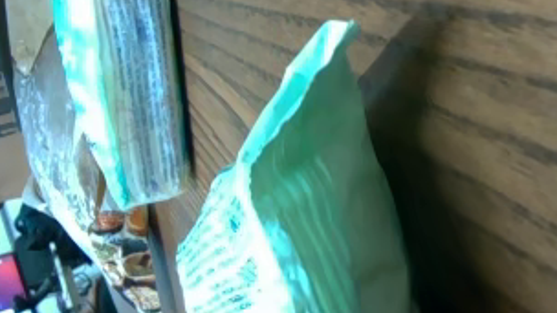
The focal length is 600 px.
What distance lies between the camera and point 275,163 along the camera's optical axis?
0.240ft

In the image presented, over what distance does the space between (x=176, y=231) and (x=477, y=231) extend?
0.205 meters

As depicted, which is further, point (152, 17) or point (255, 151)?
point (152, 17)

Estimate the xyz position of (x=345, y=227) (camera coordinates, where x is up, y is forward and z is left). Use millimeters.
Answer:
(-9, 73, -8)

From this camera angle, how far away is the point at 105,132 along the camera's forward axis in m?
0.195

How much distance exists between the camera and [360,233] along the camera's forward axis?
7.4cm

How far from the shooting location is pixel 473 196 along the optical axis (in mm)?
76

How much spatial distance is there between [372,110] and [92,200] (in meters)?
0.225

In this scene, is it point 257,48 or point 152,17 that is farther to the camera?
point 152,17

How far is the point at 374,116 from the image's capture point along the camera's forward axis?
3.70 inches

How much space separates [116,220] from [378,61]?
0.234m

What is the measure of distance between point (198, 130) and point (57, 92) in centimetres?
13.9

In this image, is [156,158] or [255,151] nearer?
[255,151]

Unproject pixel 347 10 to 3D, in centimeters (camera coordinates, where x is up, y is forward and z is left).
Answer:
(2.3, 9.5, -1.1)

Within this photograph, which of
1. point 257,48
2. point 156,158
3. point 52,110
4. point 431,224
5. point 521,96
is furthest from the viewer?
point 52,110

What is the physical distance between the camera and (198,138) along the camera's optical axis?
19.5 cm

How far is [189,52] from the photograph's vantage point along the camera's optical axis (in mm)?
182

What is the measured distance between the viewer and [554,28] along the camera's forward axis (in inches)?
2.28

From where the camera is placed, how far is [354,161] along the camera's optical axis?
78 mm

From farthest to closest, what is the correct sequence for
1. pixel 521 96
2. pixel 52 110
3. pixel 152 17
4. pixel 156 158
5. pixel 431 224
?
pixel 52 110 → pixel 156 158 → pixel 152 17 → pixel 431 224 → pixel 521 96

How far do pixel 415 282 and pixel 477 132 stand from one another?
0.032 m

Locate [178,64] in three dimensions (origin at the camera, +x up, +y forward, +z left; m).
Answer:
(0.029, 0.196, 0.030)
